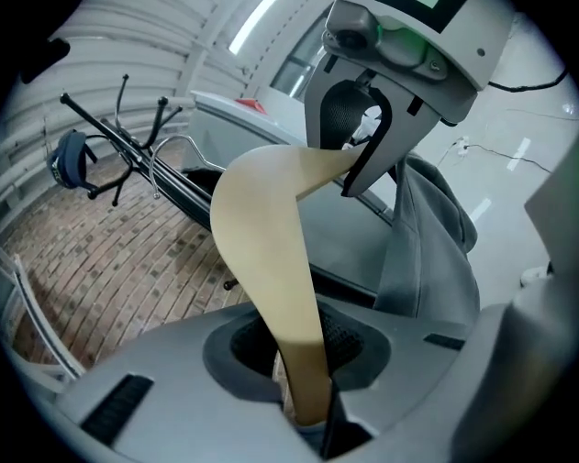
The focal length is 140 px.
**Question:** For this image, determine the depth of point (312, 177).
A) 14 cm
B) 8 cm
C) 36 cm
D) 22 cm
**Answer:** B

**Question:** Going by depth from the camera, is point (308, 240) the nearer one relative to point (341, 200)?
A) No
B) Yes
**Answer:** A

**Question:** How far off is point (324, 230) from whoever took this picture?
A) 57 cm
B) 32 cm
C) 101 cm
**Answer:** A

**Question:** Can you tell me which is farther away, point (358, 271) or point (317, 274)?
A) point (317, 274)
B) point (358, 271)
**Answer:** B

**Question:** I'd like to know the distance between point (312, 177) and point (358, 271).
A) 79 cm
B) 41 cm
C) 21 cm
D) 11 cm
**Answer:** A

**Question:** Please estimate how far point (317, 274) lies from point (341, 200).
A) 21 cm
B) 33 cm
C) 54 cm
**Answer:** B

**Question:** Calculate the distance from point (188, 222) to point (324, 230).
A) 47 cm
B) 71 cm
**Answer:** B

